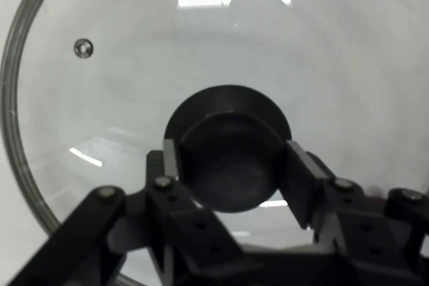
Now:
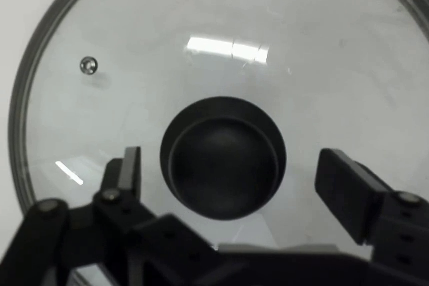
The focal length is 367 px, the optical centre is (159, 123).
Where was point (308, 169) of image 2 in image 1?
hidden
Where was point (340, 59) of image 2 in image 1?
[233, 16]
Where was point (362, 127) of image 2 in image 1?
[260, 64]
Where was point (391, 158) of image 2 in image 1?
[285, 81]
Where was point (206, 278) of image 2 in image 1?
on the gripper
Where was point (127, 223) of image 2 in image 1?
on the gripper
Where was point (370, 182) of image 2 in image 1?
on the gripper
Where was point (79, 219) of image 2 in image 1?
on the gripper
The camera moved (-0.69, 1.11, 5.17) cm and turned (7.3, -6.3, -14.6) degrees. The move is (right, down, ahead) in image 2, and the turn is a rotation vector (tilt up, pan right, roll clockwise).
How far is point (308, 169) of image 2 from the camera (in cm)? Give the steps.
Match in image 1: hidden, so can't triangulate
Depth by eye ≈ 20.8 cm
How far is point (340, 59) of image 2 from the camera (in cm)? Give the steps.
Match in image 1: (233, 16)
Lens distortion: small
With the camera's turn undone = (233, 16) rotated by (-7.3, 6.3, 14.6) degrees = (292, 89)
Parallax in x = 292 − 340 = -48 px
Pixels from centre = 292 − 159 = 133 px
Depth = (focal length × move right − pixels from centre × move ahead) ÷ parallax = (367 × (-0.69) − 133 × 5.17) ÷ (-48) = (-253.23 − 687.61) ÷ (-48) = -940.84 ÷ (-48) = 19.6 cm
